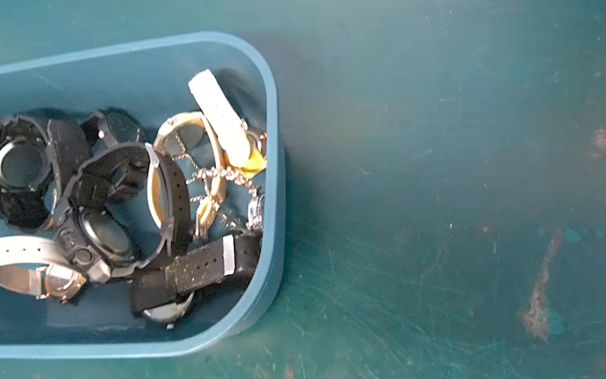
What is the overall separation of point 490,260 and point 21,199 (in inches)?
12.13

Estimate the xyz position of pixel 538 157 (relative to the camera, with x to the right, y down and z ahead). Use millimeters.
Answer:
(140, -16, 245)

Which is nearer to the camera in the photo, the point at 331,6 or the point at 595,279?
the point at 595,279

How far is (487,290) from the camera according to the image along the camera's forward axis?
22.0 centimetres

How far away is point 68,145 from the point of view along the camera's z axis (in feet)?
0.822

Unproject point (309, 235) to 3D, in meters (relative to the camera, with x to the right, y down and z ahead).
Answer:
(0.004, 0.028, 0.251)

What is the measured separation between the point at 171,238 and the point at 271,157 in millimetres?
76

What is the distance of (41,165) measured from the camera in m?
0.283

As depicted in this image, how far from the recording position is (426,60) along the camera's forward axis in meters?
0.285

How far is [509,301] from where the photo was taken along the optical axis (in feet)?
0.709

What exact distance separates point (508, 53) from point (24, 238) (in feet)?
1.038

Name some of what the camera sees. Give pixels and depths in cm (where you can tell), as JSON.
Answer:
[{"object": "white-strapped watch", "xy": [22, 263], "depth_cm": 21.8}, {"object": "box", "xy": [73, 346]}]

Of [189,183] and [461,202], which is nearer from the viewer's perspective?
[461,202]

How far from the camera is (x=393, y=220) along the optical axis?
0.804ft

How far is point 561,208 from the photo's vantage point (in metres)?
0.231

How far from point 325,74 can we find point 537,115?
5.47 inches

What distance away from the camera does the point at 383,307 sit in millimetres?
226

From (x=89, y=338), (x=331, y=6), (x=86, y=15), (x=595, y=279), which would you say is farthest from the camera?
(x=86, y=15)
